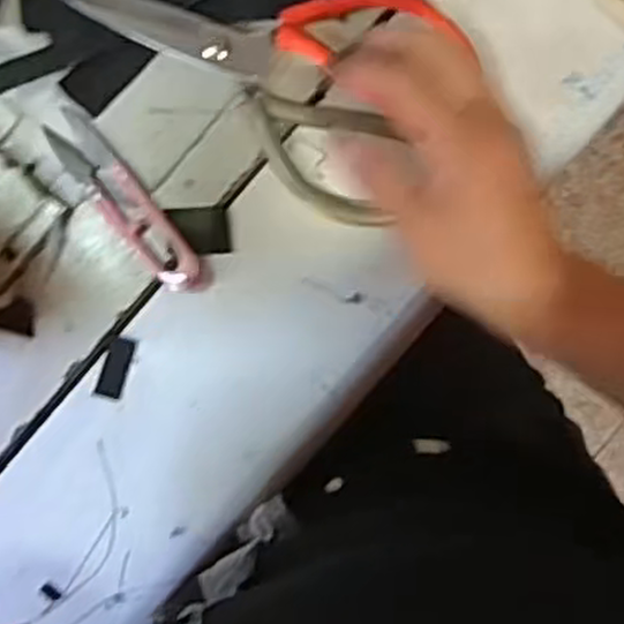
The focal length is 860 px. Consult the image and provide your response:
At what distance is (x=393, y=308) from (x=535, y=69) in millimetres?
138

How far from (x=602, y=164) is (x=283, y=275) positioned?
0.862 m

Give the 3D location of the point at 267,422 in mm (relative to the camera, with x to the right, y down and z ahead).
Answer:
(-21, 55, 429)

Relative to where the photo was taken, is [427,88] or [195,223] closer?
[427,88]

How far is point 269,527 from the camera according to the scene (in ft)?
1.352

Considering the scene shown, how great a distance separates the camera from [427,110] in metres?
0.315

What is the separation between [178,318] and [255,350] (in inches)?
1.58

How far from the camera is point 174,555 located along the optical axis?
43.9cm

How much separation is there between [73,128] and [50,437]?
0.151 m

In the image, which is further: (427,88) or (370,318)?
(370,318)

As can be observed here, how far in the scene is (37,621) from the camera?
442mm

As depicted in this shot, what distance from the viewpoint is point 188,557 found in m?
0.439

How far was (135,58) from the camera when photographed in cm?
42.8

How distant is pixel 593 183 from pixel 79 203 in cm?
90.4

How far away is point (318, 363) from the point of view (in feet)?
1.402

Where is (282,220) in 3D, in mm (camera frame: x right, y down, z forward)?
(-14, -44, 425)

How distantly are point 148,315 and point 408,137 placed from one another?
0.174 m

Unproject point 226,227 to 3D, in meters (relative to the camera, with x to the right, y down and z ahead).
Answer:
(-0.040, -0.041, 0.426)

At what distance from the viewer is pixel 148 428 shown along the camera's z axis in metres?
0.433

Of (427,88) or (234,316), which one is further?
(234,316)

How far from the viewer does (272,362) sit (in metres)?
0.430
